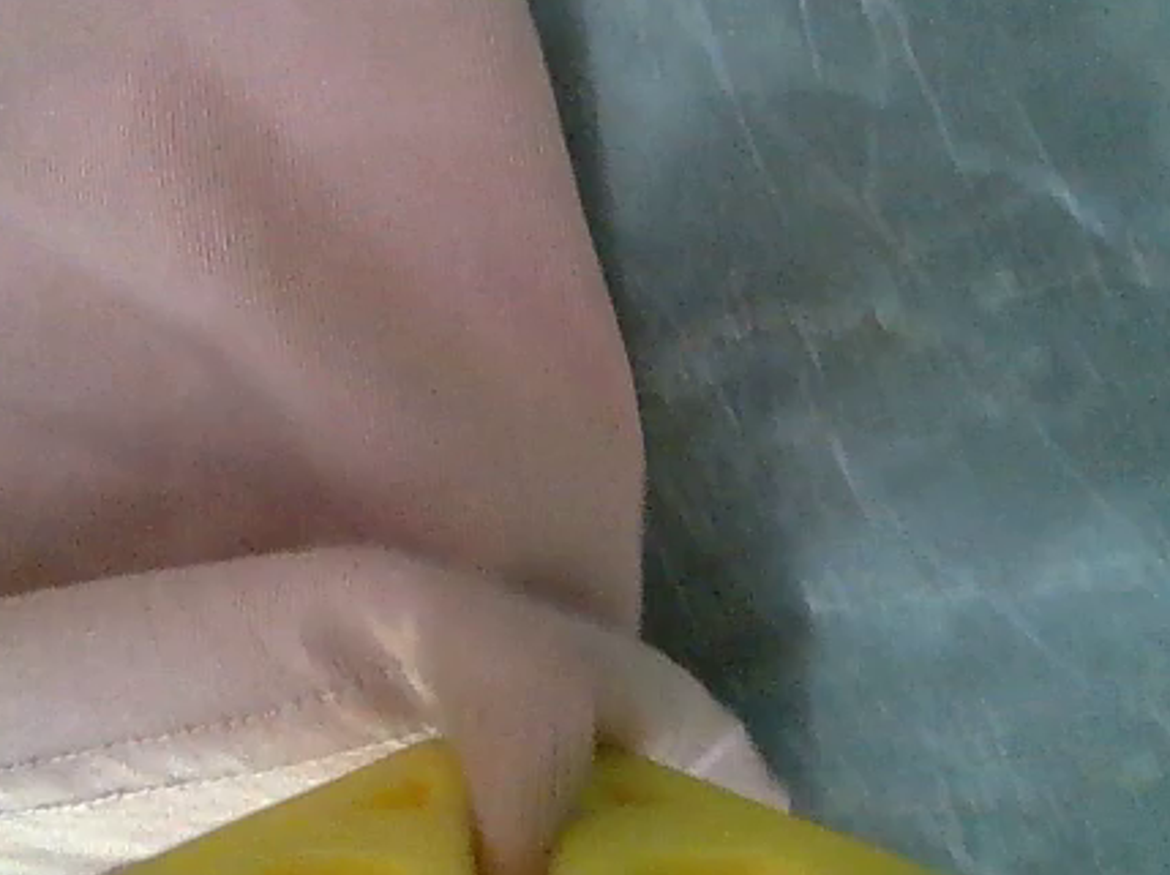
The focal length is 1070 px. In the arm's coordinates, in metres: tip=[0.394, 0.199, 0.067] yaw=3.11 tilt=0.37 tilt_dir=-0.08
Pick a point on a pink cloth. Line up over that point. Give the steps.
Pink cloth: at (137, 423)
Going straight down, the gripper lands at: (632, 563)
Error right in the picture ≈ -0.066 m
Error up in the picture ≈ 0.008 m
Picture right, in the arm's axes = (cos(yaw), sin(yaw)) = (cos(3.11), sin(3.11)) = (-1.000, 0.032)
Picture up, in the arm's axes = (-sin(yaw), cos(yaw)) = (-0.032, -1.000)
Move = error right × picture right + error up × picture up = -0.066 × (-1.000, 0.032) + 0.008 × (-0.032, -1.000) = (0.066, -0.010) m
New position = tip + move = (0.394, 0.199) + (0.066, -0.010) = (0.460, 0.189) m
Length of the move = √(0.066² + (-0.010)²) = 0.067 m
Already lined up (within 0.02 m)? 0.067 ≥ 0.02, so no
